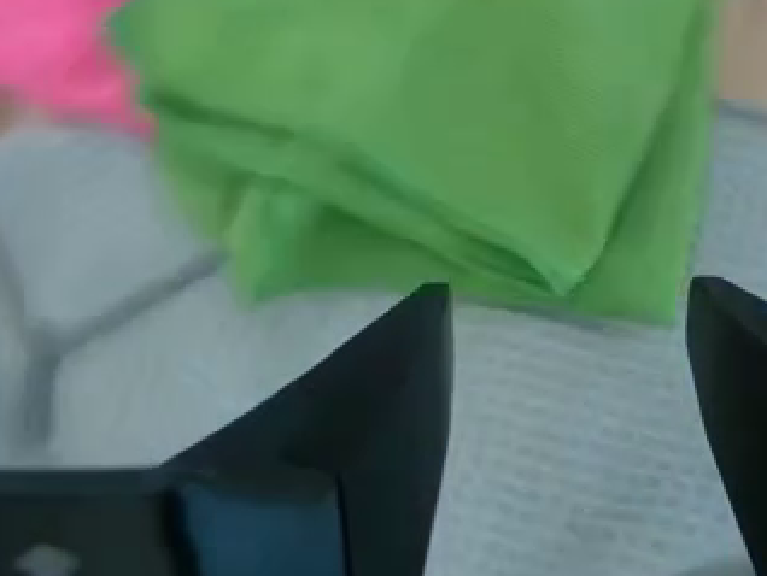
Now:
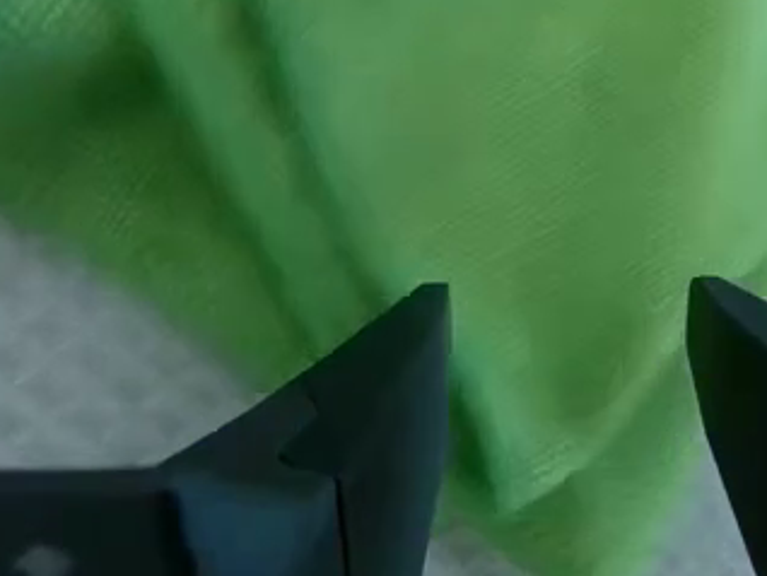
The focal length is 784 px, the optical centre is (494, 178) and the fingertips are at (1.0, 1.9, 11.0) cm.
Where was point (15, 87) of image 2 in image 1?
[294, 242]
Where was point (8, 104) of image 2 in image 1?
[301, 247]
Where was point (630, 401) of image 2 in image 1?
[610, 208]
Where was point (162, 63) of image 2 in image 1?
[341, 207]
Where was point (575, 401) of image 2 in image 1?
[580, 226]
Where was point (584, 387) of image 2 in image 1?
[583, 216]
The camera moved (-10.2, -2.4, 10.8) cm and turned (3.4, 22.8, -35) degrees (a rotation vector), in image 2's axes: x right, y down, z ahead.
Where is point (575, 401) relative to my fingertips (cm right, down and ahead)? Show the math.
Match in image 1: (580, 226)
Lens distortion: small
Without the rotation = (580, 226) rotated by (-3.4, -22.8, 35) degrees = (220, 220)
Disparity in x = 220 - 575 = -355 px
Pixels from centre = 220 - 494 = -274 px
Depth = (focal length * move right - pixels from centre * move ahead) / disparity = (784 * (-10.2) - (-274) * 10.8) / (-355) = (-7996.8 - (-2959.2)) / (-355) = -5037.6 / (-355) = 14.2 cm
Right of the camera = (x - centre x) * depth / focal length = (575 - 494) * 14.2 / 784 = 1.5 cm
Down from the camera = (y - centre y) * depth / focal length = (401 - 178) * 14.2 / 784 = 4.0 cm
Offset = (right, down, depth) - fingertips = (1.5, 4.0, 14.2) - (1.0, 1.9, 11.0) = (0.5, 2.1, 3.2) cm
If I closed now, would that point be between the fingertips? no
